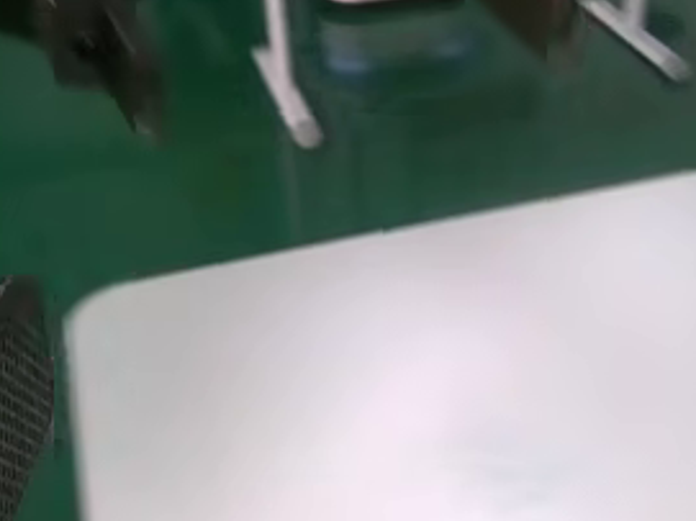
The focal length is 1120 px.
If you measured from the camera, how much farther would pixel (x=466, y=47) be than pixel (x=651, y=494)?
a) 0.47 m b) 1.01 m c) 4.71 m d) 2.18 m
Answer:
d) 2.18 m
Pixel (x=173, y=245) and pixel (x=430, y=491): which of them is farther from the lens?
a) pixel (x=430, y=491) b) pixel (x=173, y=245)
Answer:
b) pixel (x=173, y=245)
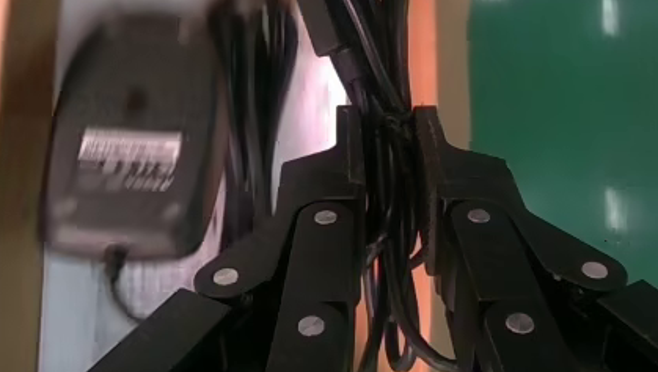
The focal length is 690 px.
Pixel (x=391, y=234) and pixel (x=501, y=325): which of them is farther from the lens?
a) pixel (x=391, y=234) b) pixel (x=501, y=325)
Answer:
a) pixel (x=391, y=234)
